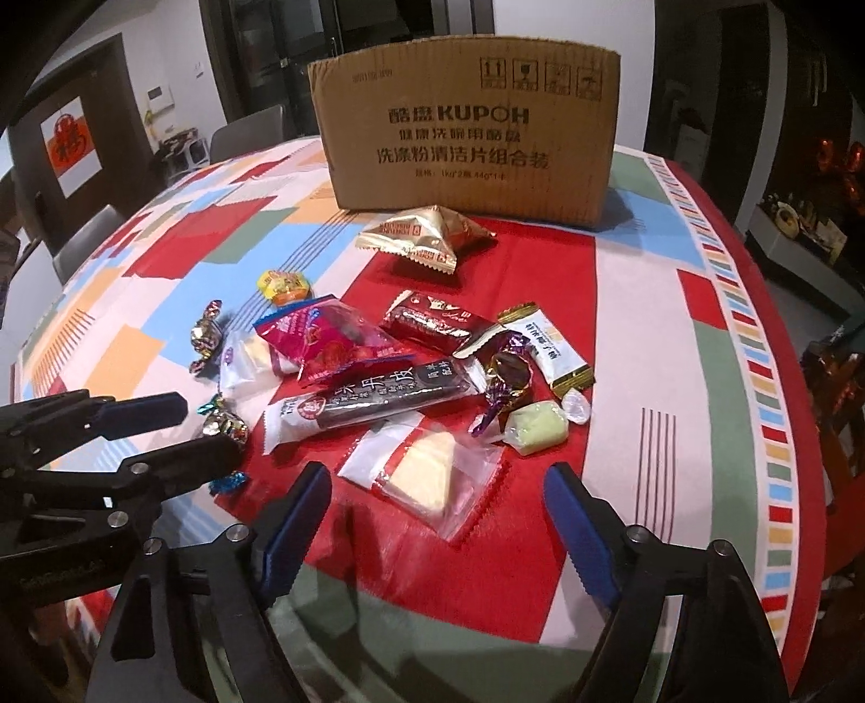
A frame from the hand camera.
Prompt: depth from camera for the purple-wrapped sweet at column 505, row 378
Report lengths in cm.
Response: The distance between the lens and the purple-wrapped sweet at column 505, row 378 is 13.6 cm.

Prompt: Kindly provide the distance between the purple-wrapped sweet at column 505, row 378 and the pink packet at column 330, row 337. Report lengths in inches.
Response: A string stretched from the purple-wrapped sweet at column 505, row 378 to the pink packet at column 330, row 337 would measure 3.2 in.

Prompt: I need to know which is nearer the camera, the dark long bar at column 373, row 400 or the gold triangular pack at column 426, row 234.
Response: Of the dark long bar at column 373, row 400 and the gold triangular pack at column 426, row 234, the lower depth value goes to the dark long bar.

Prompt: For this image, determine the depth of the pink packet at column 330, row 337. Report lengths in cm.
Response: The distance between the lens and the pink packet at column 330, row 337 is 14.8 cm.

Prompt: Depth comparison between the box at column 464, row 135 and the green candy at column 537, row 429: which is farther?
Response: Checking the box at column 464, row 135 against the green candy at column 537, row 429, the farther from the camera turns out to be the box.

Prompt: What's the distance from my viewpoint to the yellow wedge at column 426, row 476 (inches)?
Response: Seen from the camera, the yellow wedge at column 426, row 476 lies at a depth of 4.9 in.

